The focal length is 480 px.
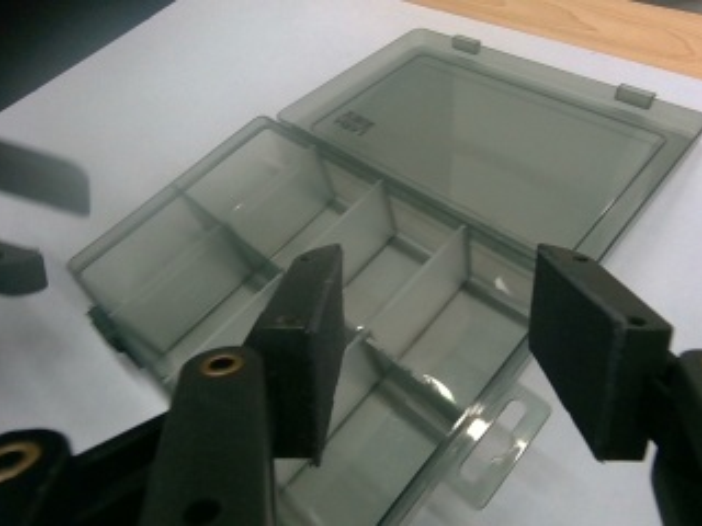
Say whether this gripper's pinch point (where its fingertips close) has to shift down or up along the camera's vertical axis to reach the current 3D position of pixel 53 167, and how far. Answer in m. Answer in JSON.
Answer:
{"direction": "up", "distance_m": 0.045}

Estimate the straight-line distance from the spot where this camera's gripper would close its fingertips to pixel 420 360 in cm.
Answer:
10.8

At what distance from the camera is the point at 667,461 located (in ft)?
0.217

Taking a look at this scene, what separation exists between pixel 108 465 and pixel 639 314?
0.080m

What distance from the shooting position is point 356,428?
0.202 m

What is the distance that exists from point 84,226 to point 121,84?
159 mm

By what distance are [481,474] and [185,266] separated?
0.523ft

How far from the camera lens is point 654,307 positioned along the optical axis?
0.648ft

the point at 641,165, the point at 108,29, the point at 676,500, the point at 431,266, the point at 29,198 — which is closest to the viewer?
the point at 676,500

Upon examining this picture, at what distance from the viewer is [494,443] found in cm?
15.8

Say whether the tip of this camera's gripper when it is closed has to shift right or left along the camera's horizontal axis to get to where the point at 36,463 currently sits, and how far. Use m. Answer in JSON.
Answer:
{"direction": "left", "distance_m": 0.055}

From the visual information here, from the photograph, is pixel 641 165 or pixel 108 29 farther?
pixel 108 29

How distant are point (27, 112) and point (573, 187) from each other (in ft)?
1.439

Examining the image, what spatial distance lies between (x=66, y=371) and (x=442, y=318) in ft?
0.644

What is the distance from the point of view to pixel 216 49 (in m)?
0.417

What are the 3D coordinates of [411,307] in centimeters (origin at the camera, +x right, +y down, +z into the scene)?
(2.6, 1.9, 19.8)

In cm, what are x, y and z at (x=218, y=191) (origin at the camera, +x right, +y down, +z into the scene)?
(-7.3, -4.0, 27.1)

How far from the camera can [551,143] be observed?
261mm

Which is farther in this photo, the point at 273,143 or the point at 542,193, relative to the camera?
the point at 273,143

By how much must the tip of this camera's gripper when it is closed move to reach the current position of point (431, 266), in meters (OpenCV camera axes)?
(0.014, -0.005, 0.082)

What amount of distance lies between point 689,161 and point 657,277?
78 millimetres

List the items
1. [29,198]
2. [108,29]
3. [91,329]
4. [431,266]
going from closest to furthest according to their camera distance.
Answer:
[431,266] < [29,198] < [91,329] < [108,29]

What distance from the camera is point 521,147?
10.44 inches

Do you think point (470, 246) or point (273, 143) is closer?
point (470, 246)

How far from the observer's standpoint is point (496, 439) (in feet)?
0.520

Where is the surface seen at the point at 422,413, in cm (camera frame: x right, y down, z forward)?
(3.0, 6.2, 19.6)

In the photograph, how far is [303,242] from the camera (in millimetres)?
270
